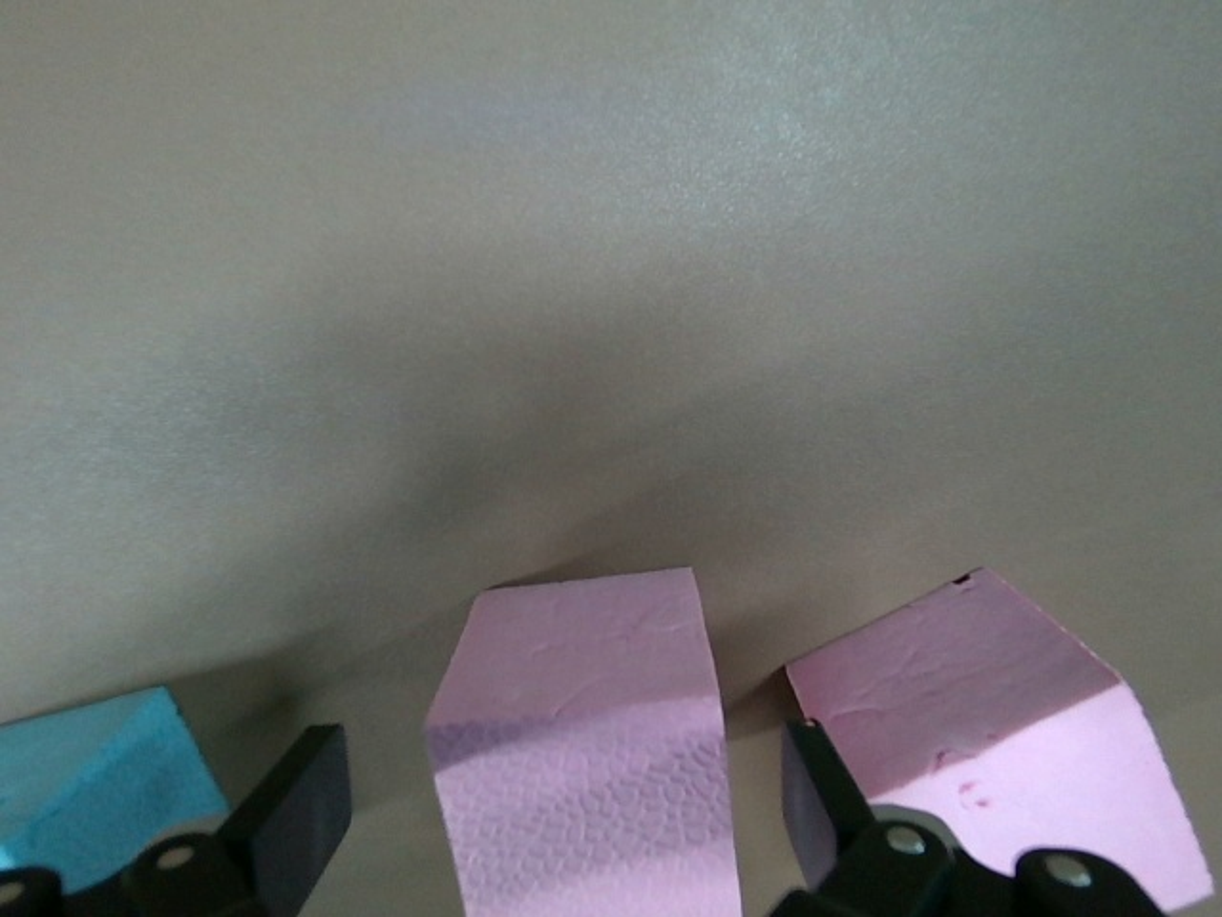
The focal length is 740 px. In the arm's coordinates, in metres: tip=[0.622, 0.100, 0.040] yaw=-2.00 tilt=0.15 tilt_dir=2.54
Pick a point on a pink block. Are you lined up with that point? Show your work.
Pink block: at (575, 730)
Where the gripper would land: (566, 730)
Gap right in the picture ≈ 0.004 m
Gap up in the picture ≈ 0.013 m
Picture right, in the arm's axes = (cos(yaw), sin(yaw)) = (cos(-2.00), sin(-2.00)) = (-0.416, -0.909)
Picture up, in the arm's axes = (-sin(yaw), cos(yaw)) = (0.909, -0.416)
Move = gap right · picture right + gap up · picture up = 0.004 · (-0.416, -0.909) + 0.013 · (0.909, -0.416) = (0.010, -0.009) m
New position = tip + move = (0.622, 0.100) + (0.010, -0.009) = (0.632, 0.091) m
Distance to move = √(0.010² + (-0.009)²) = 0.013 m
Lined up (within 0.02 m)? 0.013 < 0.02, so yes
